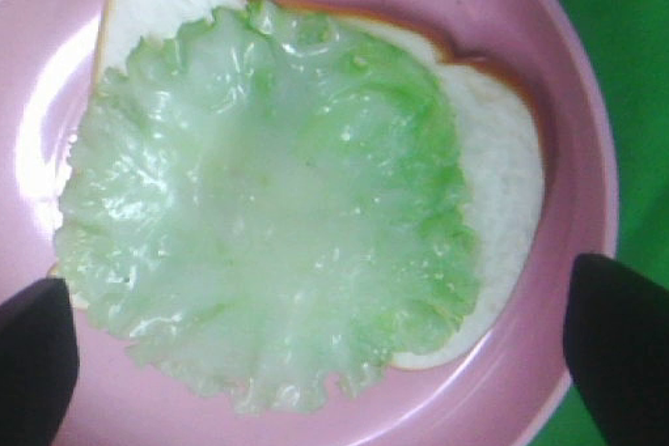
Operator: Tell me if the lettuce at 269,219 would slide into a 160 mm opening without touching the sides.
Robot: yep
